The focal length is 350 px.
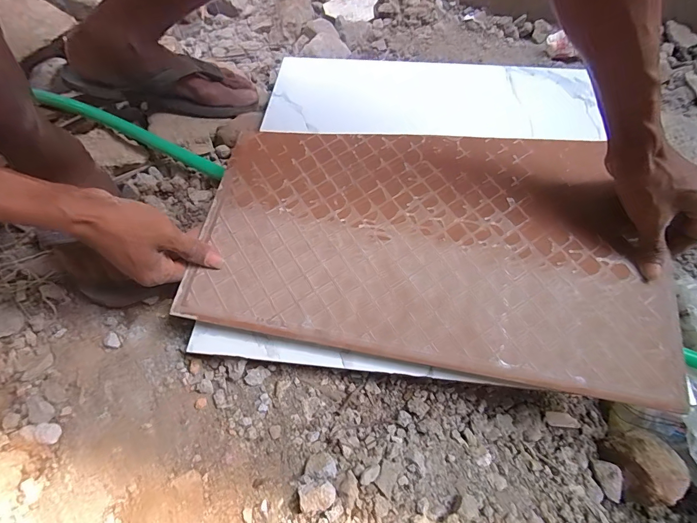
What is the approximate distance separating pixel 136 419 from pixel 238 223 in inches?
8.80

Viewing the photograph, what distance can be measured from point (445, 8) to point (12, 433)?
38.77 inches

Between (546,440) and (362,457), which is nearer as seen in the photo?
(362,457)

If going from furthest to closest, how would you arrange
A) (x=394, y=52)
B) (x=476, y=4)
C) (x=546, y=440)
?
(x=476, y=4) > (x=394, y=52) > (x=546, y=440)

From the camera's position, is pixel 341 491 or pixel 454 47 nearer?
pixel 341 491

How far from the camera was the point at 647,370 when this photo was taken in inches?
12.16

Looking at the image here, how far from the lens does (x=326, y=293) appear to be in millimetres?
365

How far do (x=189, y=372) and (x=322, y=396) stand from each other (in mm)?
146

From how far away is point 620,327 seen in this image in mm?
324

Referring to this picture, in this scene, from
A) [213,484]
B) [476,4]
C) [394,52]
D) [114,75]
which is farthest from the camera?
[476,4]

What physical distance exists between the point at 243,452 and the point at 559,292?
34.6 centimetres

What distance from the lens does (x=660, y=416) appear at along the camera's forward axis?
1.267 feet

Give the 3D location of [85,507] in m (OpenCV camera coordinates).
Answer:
(-0.229, 0.215, 0.313)

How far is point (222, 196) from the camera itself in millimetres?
418

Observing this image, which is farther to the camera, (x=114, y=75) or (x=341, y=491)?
(x=114, y=75)

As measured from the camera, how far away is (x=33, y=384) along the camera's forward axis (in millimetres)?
375

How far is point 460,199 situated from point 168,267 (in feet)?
1.046

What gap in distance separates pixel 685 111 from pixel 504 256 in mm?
607

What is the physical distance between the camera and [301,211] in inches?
15.87

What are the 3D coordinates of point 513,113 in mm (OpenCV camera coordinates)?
(246, -219, 516)

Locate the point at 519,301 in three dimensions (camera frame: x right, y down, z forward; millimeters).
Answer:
(170, 40, 344)

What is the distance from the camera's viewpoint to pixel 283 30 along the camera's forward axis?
691 mm

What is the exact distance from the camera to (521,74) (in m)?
0.541
